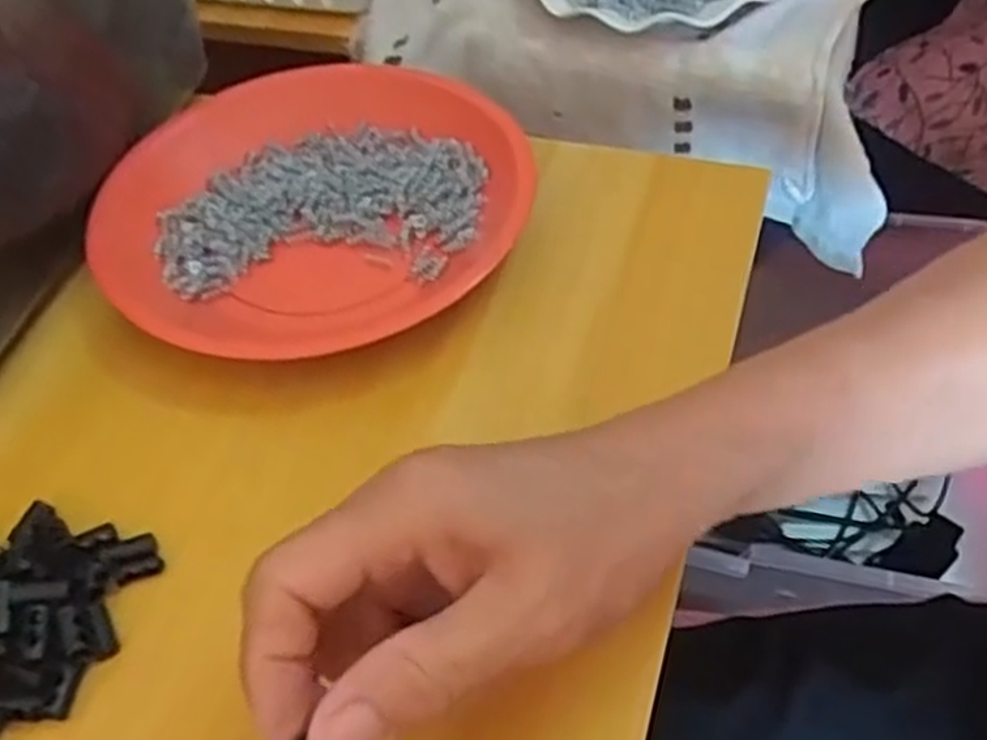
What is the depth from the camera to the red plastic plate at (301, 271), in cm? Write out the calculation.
Opposite edges: (85, 263), (534, 163)
Real size across the view ~ 21.9 cm
Size in the image = sqrt((534 - 85)**2 + (263 - 163)**2) = 460 px
Focal length ~ 950 px
Depth = focal length * real size / size in the image = 950 * 21.9 / 460 = 45.2 cm
